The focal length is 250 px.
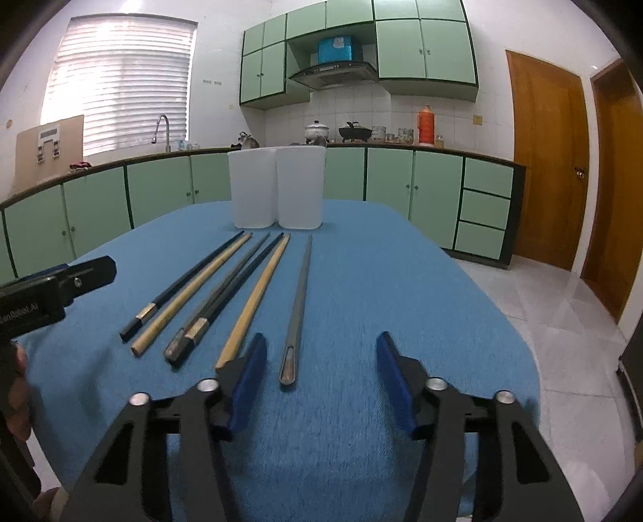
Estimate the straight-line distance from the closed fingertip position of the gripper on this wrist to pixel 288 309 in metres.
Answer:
0.050

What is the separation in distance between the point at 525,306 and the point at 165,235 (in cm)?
161.1

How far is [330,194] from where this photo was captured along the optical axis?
1.994 m

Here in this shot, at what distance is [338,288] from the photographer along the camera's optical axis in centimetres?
19.9

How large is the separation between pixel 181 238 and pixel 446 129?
7.585 feet

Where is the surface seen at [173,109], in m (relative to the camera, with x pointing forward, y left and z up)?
(1.547, 1.333, 1.479)

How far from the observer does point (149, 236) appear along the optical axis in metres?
0.360

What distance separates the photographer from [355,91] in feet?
6.510

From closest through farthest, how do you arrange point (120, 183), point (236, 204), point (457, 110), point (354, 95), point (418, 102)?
1. point (236, 204)
2. point (120, 183)
3. point (457, 110)
4. point (418, 102)
5. point (354, 95)

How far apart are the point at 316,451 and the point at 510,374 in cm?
11.5

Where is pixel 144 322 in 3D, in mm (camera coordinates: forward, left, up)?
(146, 131, -36)

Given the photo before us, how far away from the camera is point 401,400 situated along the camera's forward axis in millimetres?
75

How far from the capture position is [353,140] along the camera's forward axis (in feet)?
6.388

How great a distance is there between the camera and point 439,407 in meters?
0.061

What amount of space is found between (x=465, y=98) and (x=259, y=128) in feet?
7.486

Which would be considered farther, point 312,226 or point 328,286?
point 312,226

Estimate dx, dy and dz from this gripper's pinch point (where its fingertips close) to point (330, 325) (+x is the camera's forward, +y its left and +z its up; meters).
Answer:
(0.026, -0.004, 0.003)

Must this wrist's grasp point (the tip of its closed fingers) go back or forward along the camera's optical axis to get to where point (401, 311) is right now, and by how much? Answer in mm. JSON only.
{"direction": "forward", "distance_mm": 40}

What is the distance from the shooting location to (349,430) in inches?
3.48

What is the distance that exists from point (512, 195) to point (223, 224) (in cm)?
177.9

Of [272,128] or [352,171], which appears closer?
[352,171]

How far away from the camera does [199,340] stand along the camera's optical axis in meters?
0.137

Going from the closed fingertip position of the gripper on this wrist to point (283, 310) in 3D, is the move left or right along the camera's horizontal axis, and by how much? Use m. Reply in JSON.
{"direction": "left", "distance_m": 0.028}

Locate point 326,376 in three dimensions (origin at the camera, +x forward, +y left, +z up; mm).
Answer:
(117, -3, -52)

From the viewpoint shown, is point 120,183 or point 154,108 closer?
point 120,183

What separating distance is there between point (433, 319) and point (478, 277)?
5.051 feet

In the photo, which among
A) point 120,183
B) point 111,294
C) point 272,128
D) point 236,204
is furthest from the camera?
point 272,128
